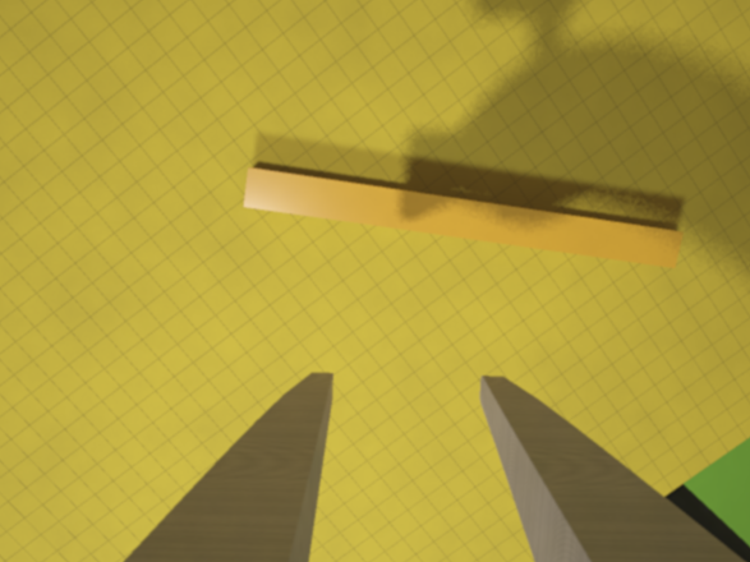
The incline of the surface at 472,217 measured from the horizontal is 0°.
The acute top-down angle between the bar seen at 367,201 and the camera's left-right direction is 8°.
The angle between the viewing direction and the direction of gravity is 12°.
